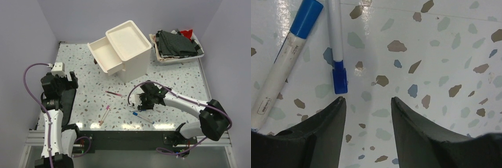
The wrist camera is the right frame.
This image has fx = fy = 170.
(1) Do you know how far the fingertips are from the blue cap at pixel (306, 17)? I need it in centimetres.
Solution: 8.3 cm
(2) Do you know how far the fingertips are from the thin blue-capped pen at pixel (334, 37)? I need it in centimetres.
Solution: 6.3 cm
